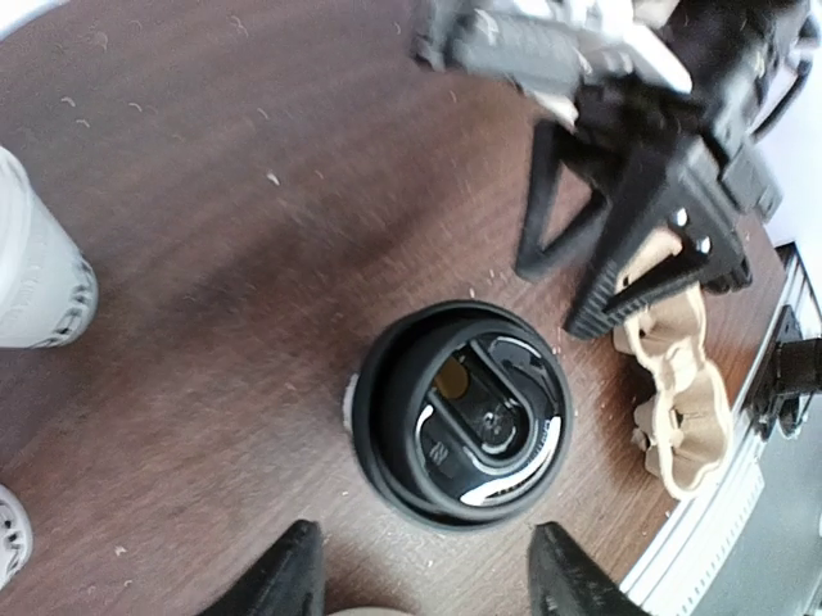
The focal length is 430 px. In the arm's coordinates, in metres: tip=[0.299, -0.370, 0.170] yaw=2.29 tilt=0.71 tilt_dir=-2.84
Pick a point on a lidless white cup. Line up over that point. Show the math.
Lidless white cup: at (46, 279)
Going straight down, the gripper lands at: (380, 504)
Gap right in the picture ≈ -0.150 m
Gap up in the picture ≈ 0.078 m
Picture right, in the arm's axes = (cos(yaw), sin(yaw)) = (cos(2.29), sin(2.29)) = (-0.659, 0.752)
Picture up, in the arm's axes = (-sin(yaw), cos(yaw)) = (-0.752, -0.659)
Move = gap right · picture right + gap up · picture up = -0.150 · (-0.659, 0.752) + 0.078 · (-0.752, -0.659) = (0.040, -0.164) m
Target = tip + move = (0.299, -0.370) + (0.040, -0.164) = (0.339, -0.534) m
Distance to move = √(0.040² + (-0.164)²) = 0.169 m
Lined up before moving (within 0.02 m)? 0.169 ≥ 0.02, so no
